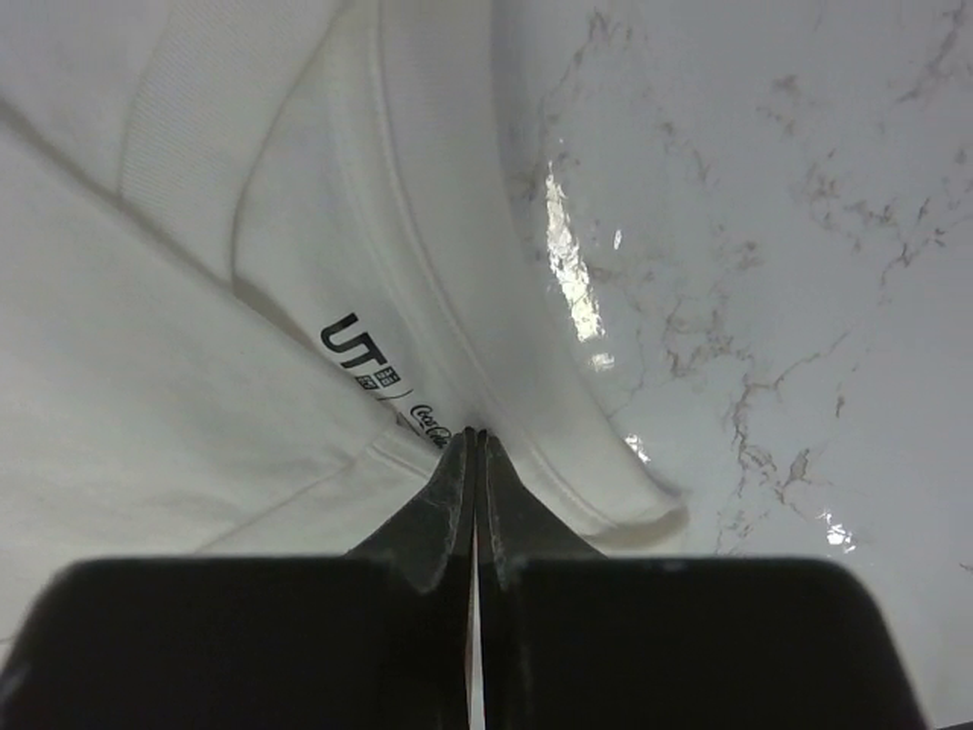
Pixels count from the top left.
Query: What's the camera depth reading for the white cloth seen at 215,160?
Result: roughly 11.4 cm
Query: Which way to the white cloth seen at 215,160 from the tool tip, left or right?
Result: left
